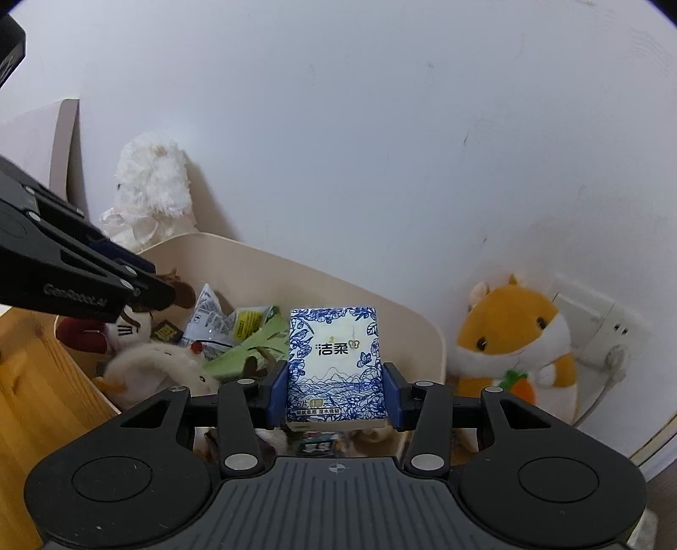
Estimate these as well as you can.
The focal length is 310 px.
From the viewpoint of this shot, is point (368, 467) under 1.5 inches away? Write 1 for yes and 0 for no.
0
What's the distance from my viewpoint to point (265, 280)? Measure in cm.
31.2
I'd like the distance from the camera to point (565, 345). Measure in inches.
9.0
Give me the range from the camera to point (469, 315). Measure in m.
0.279
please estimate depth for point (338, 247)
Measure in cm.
34.1
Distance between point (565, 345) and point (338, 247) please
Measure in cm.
25.4
